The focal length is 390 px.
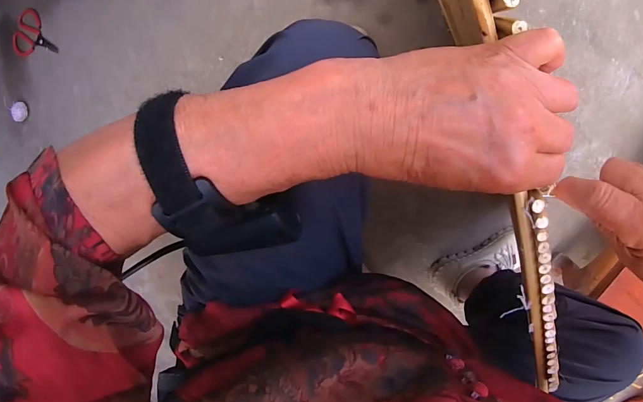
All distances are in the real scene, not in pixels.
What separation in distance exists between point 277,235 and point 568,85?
179 millimetres

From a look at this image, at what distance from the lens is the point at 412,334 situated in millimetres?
328

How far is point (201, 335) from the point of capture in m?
0.329

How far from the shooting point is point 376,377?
217 mm

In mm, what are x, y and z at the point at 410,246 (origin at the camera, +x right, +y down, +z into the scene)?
(169, 90, 742)

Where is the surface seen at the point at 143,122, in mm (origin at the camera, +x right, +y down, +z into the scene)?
(-84, -33, 166)

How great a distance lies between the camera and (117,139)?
0.541ft

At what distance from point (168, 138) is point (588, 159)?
80.0 centimetres

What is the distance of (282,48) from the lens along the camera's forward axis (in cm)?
23.0

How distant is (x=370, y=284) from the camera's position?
1.191 ft

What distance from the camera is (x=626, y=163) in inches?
7.22

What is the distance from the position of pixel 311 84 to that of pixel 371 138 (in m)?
0.036

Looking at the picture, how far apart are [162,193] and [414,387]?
17.4 centimetres

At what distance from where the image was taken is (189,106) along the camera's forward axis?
6.70 inches

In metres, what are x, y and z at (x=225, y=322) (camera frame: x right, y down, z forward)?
(-0.089, 0.110, 0.331)

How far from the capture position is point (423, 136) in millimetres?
164
